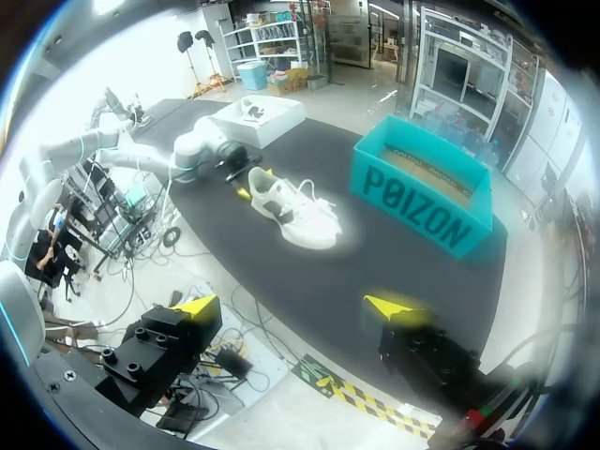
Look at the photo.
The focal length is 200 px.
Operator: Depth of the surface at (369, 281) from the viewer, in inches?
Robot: 16.7 in.
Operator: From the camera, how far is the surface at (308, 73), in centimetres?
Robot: 281.7 cm.
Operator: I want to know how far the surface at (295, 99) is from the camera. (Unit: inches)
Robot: 107.9 in.
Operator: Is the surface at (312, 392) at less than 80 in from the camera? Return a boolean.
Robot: True
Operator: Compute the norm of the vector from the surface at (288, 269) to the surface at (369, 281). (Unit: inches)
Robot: 7.7 in.
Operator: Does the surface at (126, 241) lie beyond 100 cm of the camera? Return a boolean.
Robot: True
